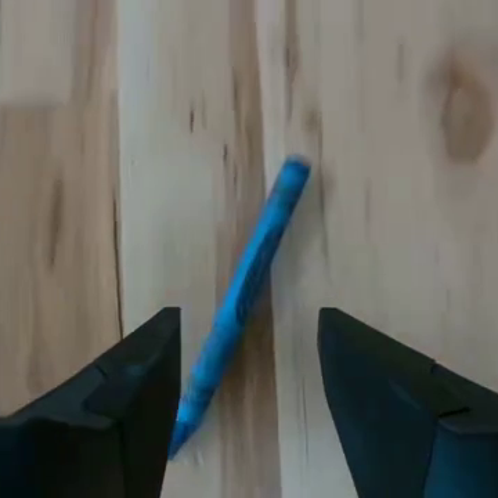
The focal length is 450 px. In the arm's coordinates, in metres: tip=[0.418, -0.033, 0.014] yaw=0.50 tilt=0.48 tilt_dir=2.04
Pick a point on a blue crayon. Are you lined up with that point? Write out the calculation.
Blue crayon: at (241, 296)
Going straight down, the gripper lands at: (248, 327)
Gap right in the picture ≈ -0.002 m
Gap up in the picture ≈ 0.008 m
Picture right, in the arm's axes = (cos(yaw), sin(yaw)) = (cos(0.50), sin(0.50)) = (0.878, 0.479)
Picture up, in the arm's axes = (-sin(yaw), cos(yaw)) = (-0.479, 0.878)
Move = gap right · picture right + gap up · picture up = -0.002 · (0.878, 0.479) + 0.008 · (-0.479, 0.878) = (-0.006, 0.006) m
Goal = tip + move = (0.418, -0.033) + (-0.006, 0.006) = (0.412, -0.027) m
Length of the move = √((-0.006)² + 0.006²) = 0.008 m
Lined up (within 0.02 m)? 0.008 < 0.02, so yes
